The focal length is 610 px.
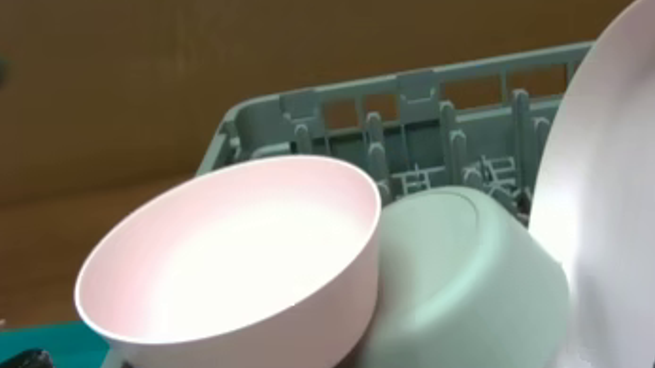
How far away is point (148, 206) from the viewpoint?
27.1 centimetres

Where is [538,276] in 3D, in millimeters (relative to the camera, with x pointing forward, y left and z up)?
(249, -87, -38)

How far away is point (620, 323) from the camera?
25.1 cm

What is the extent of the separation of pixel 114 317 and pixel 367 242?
0.319ft

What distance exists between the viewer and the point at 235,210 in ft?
0.923

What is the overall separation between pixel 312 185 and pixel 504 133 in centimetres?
25.6

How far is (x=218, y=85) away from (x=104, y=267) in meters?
0.378

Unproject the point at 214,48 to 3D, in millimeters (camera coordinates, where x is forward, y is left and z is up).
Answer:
(580, 107, 129)

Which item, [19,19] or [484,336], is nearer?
[484,336]

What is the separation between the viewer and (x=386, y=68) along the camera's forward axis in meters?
0.588

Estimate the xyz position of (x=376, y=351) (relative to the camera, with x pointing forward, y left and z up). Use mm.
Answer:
(239, -19, -65)

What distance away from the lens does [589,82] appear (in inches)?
10.32

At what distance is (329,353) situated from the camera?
8.33 inches

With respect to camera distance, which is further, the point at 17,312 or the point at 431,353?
the point at 17,312

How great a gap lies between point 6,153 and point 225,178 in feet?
1.479

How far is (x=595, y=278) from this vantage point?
269 millimetres

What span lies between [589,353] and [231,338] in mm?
161

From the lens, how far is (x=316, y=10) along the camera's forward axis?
563 mm

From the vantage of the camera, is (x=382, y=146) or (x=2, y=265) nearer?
(x=382, y=146)

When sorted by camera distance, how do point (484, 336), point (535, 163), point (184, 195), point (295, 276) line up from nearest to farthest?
point (484, 336)
point (295, 276)
point (184, 195)
point (535, 163)

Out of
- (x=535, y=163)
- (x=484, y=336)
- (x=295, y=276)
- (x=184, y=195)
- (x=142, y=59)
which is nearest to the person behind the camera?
(x=484, y=336)

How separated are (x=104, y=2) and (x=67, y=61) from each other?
0.071m

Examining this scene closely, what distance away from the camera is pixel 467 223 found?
0.252 m
